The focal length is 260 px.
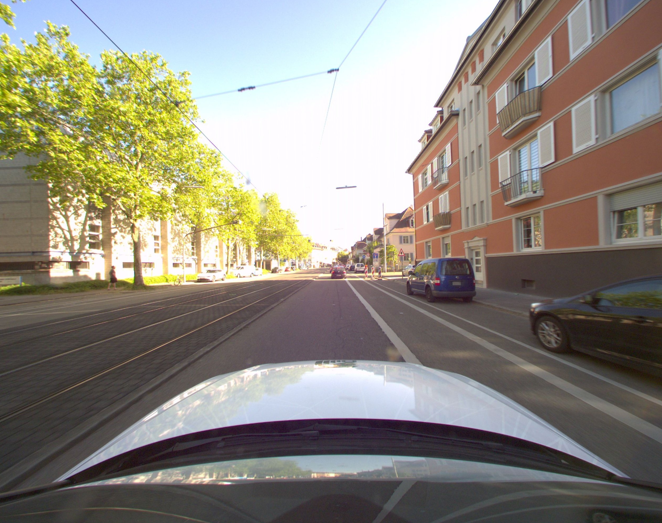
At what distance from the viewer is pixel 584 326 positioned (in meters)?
3.80

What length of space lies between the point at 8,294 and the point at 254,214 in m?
23.0

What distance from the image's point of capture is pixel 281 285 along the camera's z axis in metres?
19.0

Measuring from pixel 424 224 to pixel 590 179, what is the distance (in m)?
14.8

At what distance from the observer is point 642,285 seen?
3265 mm

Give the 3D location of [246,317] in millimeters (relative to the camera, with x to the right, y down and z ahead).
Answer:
(-2423, 1591, 7317)

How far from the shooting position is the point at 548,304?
453 centimetres

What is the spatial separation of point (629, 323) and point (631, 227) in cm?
681

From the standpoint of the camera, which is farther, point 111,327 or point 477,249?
point 477,249

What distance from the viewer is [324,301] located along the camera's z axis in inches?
430

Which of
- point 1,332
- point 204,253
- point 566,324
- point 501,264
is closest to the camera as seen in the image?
point 566,324

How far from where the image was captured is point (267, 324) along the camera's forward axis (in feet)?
21.9

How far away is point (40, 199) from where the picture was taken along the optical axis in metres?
18.5

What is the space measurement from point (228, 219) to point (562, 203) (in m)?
36.6

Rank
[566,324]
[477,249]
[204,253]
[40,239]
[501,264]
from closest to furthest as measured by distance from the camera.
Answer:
[566,324]
[501,264]
[477,249]
[40,239]
[204,253]

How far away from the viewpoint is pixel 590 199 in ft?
26.6

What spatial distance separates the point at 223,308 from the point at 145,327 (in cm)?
271

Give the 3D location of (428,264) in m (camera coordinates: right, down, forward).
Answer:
(4.06, 0.15, 10.65)

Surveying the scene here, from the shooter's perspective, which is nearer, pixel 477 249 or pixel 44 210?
pixel 477 249

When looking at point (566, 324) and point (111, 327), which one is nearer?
point (566, 324)

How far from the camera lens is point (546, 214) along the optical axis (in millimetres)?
9806

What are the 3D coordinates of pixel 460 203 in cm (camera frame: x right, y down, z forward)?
(836, -368, 1648)

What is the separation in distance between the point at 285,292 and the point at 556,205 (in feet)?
40.5
